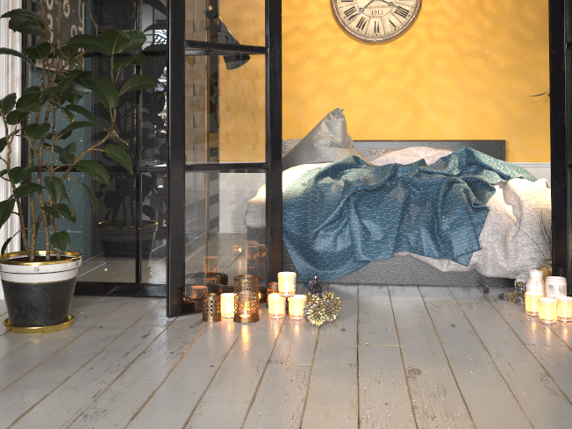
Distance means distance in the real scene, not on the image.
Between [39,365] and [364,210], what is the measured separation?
201 centimetres

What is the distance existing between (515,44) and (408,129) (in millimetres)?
1078

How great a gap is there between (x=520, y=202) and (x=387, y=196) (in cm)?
69

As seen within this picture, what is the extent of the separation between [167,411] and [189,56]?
166 centimetres

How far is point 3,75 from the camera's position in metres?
3.71

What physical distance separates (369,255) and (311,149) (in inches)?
60.0

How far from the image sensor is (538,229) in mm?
4084

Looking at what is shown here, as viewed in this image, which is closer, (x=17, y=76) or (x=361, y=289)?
(x=17, y=76)

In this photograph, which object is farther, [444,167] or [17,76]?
[444,167]

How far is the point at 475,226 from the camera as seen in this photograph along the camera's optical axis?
409cm

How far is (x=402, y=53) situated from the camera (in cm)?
627

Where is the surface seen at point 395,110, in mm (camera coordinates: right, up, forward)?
(888, 842, 6321)

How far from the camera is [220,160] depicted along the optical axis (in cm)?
355

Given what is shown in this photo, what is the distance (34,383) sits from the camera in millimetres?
2553

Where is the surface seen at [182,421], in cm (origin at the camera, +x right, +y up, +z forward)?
(-29, -57, 224)

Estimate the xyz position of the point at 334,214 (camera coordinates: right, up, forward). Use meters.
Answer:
(0.25, 0.00, 4.14)

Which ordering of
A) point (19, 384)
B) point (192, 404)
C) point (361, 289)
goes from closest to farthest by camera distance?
point (192, 404) < point (19, 384) < point (361, 289)

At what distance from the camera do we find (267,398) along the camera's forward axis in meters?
2.45

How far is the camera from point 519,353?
2.99 m

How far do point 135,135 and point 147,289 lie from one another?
77cm

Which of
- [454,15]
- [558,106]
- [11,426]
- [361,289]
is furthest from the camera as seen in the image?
[454,15]

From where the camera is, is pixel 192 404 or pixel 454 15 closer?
pixel 192 404

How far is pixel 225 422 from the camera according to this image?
225cm
